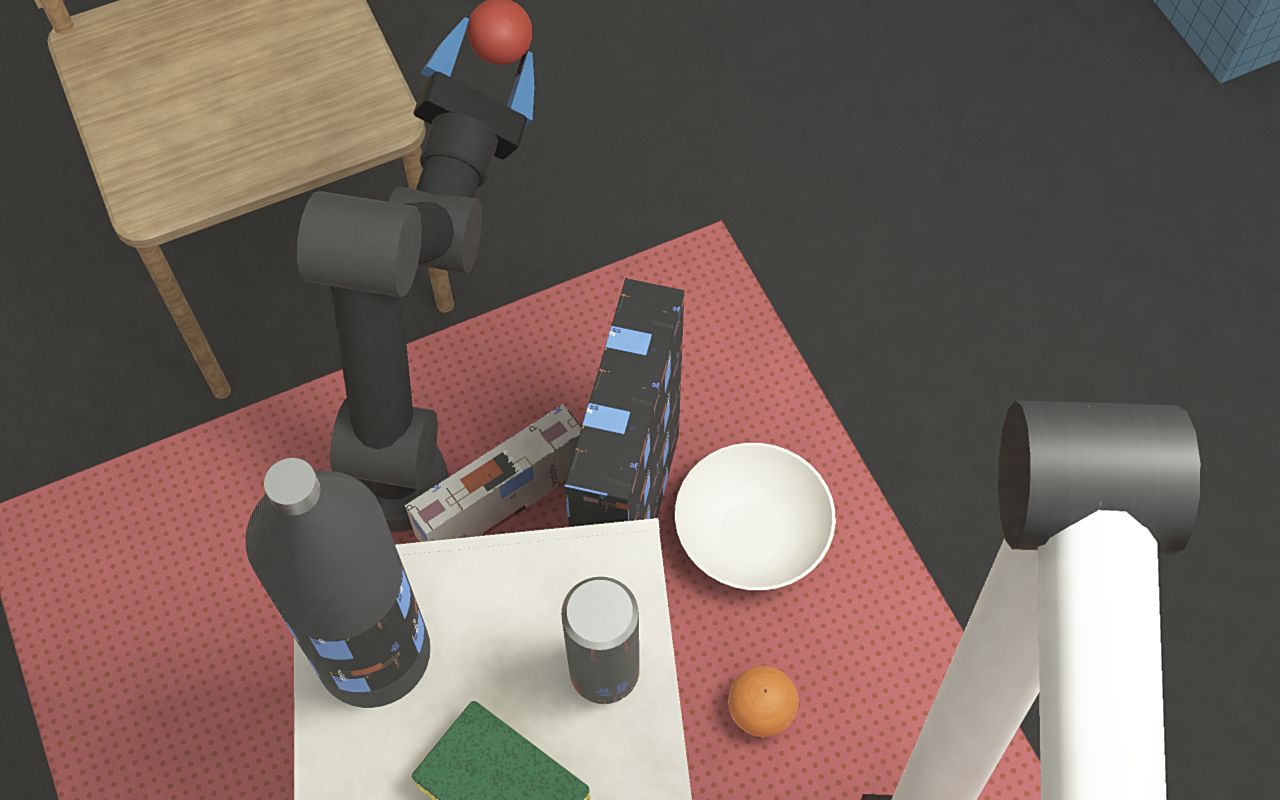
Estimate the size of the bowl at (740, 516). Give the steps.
Real span ≈ 15.5 cm
Edge pixels: (675, 516), (834, 516)
Span in pixels = 834 − 675 = 159 px
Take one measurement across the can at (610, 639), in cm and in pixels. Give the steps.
Real span ≈ 5.1 cm
Edge pixels: (565, 640), (638, 639)
Span in pixels = √((638 − 565)² + (640 − 639)²) = 73 px
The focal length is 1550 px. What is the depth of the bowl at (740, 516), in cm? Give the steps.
Distance = focal length × real span / span in pixels = 1550 × 15.5 / 159 = 151.1 cm
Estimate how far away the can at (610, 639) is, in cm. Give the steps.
Distance = focal length × real span / span in pixels = 1550 × 5.1 / 73 = 108.3 cm
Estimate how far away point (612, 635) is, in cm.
105.2
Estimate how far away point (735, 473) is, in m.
1.556
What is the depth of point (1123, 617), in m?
0.734
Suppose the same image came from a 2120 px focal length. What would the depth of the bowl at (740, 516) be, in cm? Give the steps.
Distance = focal length × real span / span in pixels = 2120 × 15.5 / 159 = 206.7 cm
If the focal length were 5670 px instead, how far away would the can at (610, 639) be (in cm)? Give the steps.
Distance = focal length × real span / span in pixels = 5670 × 5.1 / 73 = 396.1 cm
